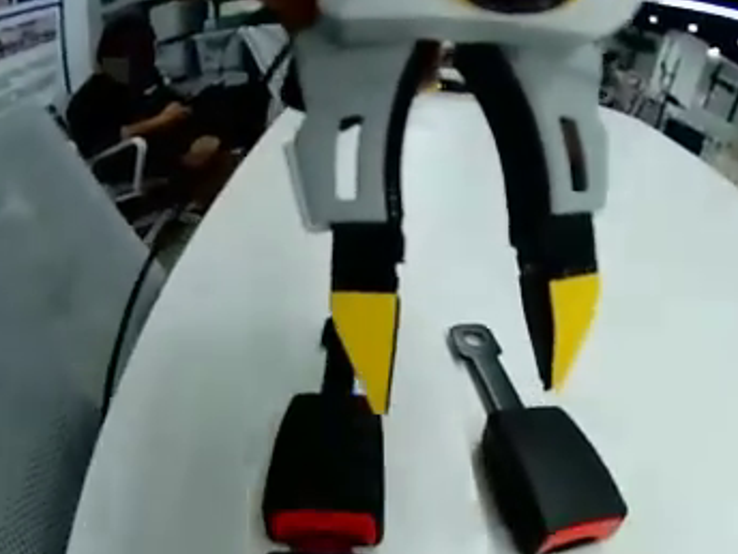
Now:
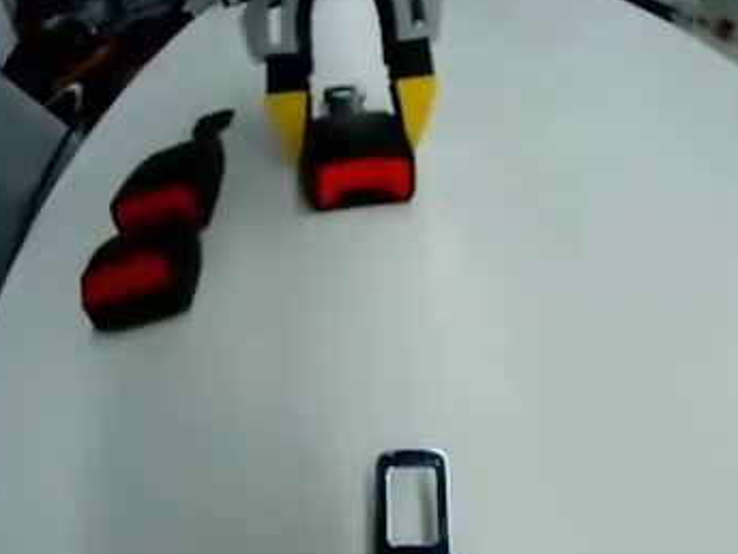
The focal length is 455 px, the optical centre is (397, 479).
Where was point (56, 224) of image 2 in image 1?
[139, 410]
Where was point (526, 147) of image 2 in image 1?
[662, 433]
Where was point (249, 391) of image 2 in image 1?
out of view
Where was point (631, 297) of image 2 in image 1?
out of view
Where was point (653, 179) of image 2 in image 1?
out of view
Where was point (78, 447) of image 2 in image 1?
out of view
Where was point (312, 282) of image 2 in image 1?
out of view
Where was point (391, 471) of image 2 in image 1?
out of view
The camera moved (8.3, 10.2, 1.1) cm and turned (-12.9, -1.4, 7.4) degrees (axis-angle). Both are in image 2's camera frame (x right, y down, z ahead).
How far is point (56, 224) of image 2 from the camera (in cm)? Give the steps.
Match in image 1: (139, 410)
Lens distortion: too large to triangulate
Estimated depth ≈ 20.6 cm
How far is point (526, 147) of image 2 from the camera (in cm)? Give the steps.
Match in image 1: (662, 433)
Lens distortion: too large to triangulate
Estimated depth ≈ 22.0 cm
